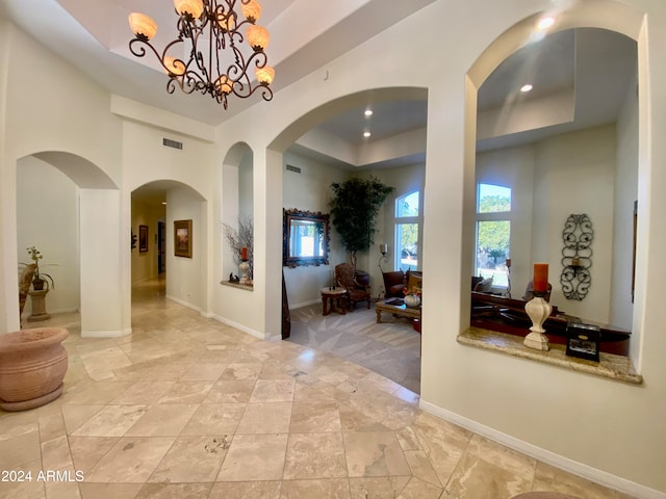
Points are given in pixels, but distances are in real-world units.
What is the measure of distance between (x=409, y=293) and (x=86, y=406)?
437 centimetres

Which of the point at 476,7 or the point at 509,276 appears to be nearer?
the point at 476,7

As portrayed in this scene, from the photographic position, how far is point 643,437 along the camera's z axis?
160cm

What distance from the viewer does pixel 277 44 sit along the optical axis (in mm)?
3262

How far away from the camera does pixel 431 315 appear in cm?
240

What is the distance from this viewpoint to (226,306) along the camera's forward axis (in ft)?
15.9

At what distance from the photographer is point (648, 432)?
1.59 metres

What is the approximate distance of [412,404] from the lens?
8.32 ft

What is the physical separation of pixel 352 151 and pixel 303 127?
3329 mm

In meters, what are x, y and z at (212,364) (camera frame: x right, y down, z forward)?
(-1.48, 1.41, 3.31)

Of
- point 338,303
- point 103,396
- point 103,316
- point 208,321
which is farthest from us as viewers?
point 338,303

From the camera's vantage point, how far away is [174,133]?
4.64 m

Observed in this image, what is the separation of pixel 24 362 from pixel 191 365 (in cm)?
141

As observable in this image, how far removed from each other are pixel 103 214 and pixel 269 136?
2.75 metres

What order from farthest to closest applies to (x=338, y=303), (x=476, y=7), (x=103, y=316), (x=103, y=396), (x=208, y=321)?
(x=338, y=303) → (x=208, y=321) → (x=103, y=316) → (x=103, y=396) → (x=476, y=7)

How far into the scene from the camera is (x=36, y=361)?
240cm

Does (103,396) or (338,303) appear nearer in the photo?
(103,396)

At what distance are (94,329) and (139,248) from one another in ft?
19.2

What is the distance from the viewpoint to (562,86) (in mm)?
4117

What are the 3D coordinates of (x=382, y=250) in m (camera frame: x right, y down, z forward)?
(1.36, 0.01, 7.42)

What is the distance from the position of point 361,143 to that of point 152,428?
6.62 m

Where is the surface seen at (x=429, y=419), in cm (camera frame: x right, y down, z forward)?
(83, 147, 233)

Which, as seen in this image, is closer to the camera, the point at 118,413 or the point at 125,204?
the point at 118,413
